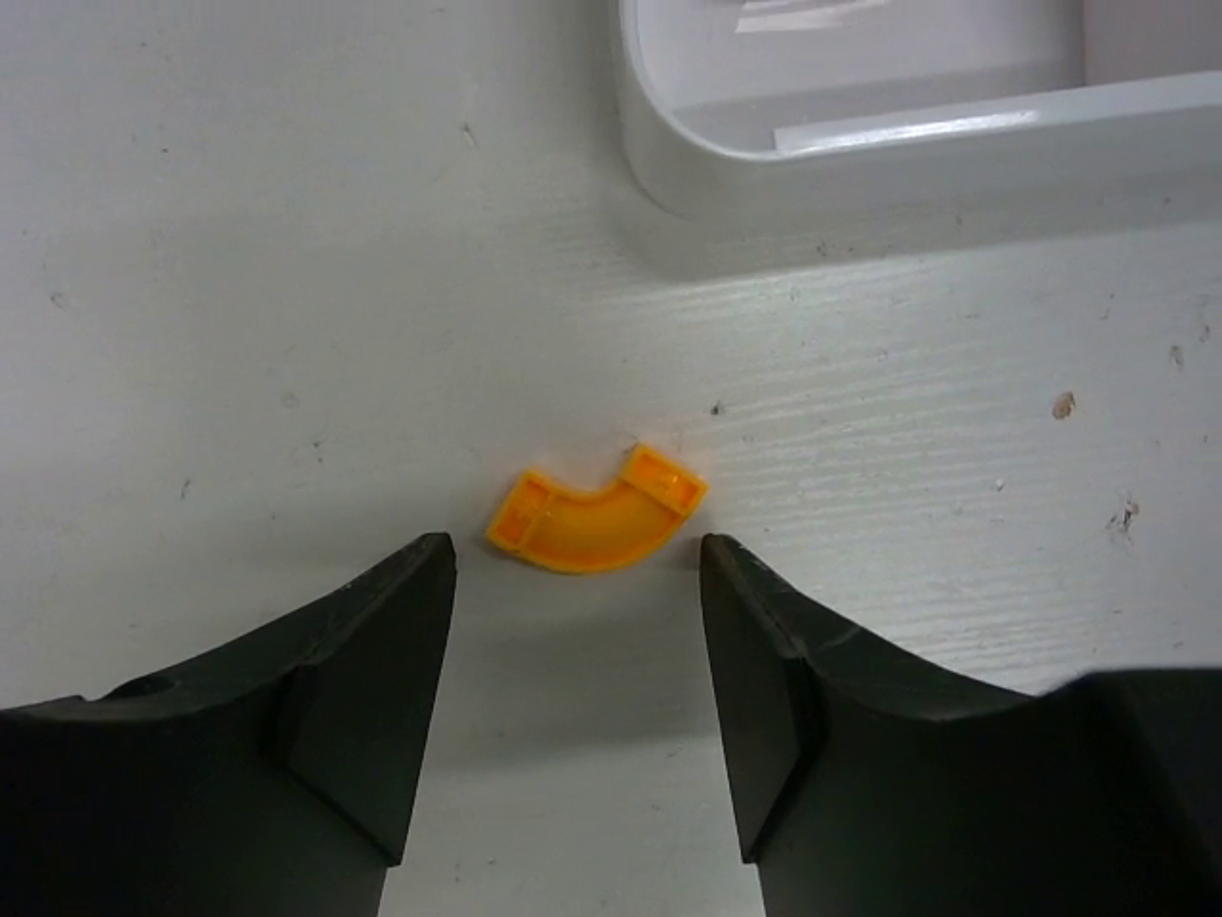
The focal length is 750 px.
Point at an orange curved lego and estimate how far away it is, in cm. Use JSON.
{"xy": [566, 530], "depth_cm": 14.7}
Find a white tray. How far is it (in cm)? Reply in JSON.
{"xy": [760, 104], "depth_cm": 14.2}
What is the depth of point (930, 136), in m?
0.101
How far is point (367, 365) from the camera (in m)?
0.148
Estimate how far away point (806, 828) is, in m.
0.076
